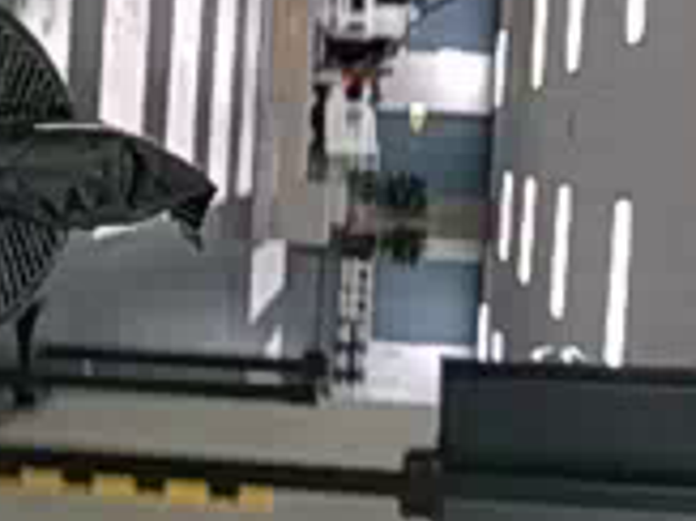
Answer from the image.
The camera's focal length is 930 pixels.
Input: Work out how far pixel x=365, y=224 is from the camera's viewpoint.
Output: Close to 931.7 centimetres.
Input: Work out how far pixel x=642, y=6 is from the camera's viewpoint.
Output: Close to 581.3 centimetres.
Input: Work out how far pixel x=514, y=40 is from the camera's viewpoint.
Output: Close to 892.7 centimetres.
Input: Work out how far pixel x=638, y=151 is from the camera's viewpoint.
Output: Close to 575.8 centimetres.
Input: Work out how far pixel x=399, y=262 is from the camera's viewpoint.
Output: Close to 940.8 centimetres.
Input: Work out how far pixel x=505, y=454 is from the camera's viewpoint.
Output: Close to 158.8 centimetres.
